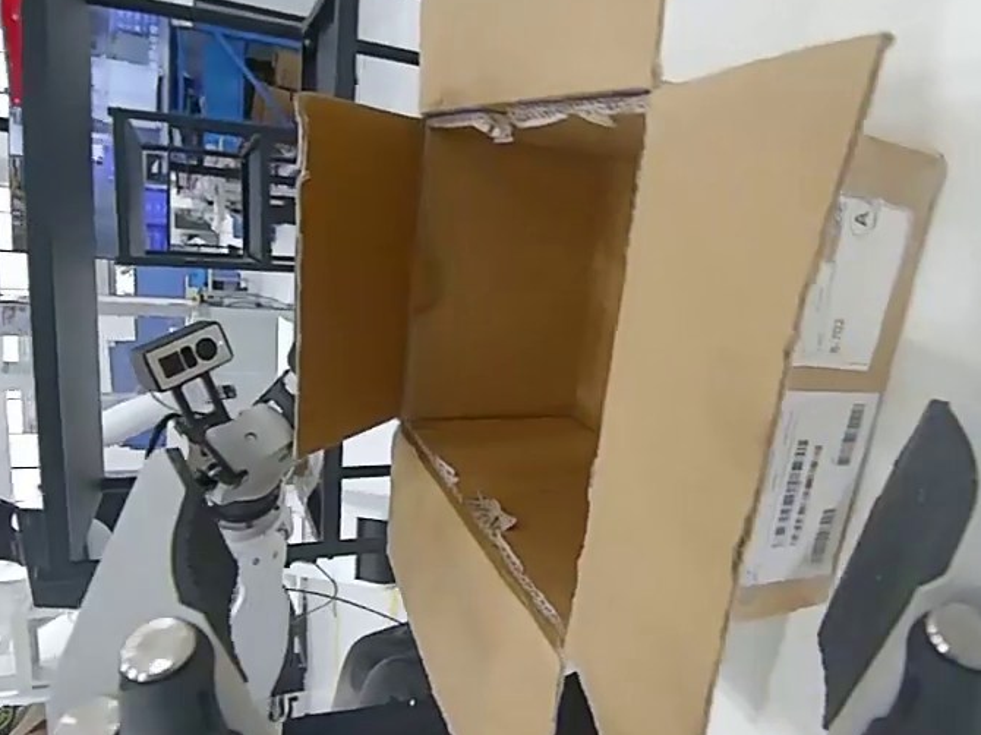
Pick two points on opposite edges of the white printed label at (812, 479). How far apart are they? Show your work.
Actual span ≈ 10.0 cm
Opposite edges: (787, 581), (834, 392)
Span in the image = √((834 - 787)² + (581 - 392)²) = 195 px
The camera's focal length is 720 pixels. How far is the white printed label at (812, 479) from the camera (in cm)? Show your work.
Depth = focal length · actual span / span in the image = 720 · 10.0 / 195 = 36.9 cm
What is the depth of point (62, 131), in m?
0.80
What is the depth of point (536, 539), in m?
0.40
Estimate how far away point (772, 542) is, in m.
0.35
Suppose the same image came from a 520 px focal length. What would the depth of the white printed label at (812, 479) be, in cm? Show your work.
Depth = focal length · actual span / span in the image = 520 · 10.0 / 195 = 26.7 cm
